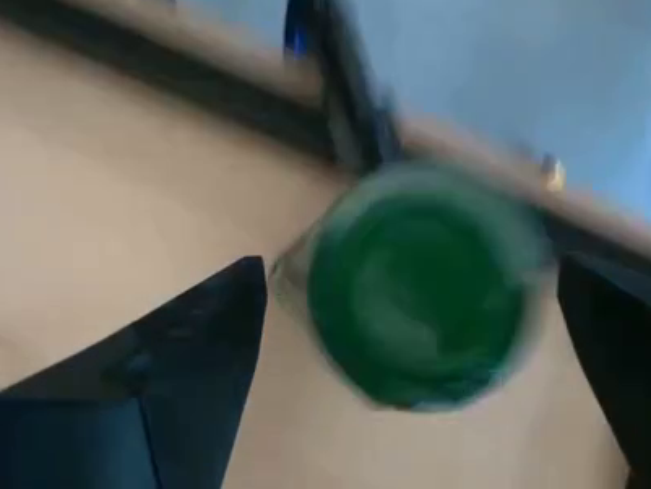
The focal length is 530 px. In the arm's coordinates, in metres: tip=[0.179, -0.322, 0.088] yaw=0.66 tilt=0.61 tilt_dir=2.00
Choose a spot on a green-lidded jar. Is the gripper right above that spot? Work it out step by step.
Green-lidded jar: at (418, 289)
Going straight down, the gripper lands at: (409, 286)
Offset right in the image ≈ -0.001 m
Offset up in the image ≈ -0.002 m
Image right, in the arm's axes = (cos(yaw), sin(yaw)) = (cos(0.66), sin(0.66)) = (0.790, 0.613)
Image up, in the arm's axes = (-sin(yaw), cos(yaw)) = (-0.613, 0.790)
Move = offset right · image right + offset up · image up = -0.001 · (0.790, 0.613) + (-0.002) · (-0.613, 0.790) = (0.000, -0.002) m
New position = tip + move = (0.179, -0.322) + (0.000, -0.002) = (0.179, -0.324) m
Length of the move = √(0.000² + (-0.002)²) = 0.002 m
Lined up (within 0.02 m)? 0.002 < 0.02, so yes
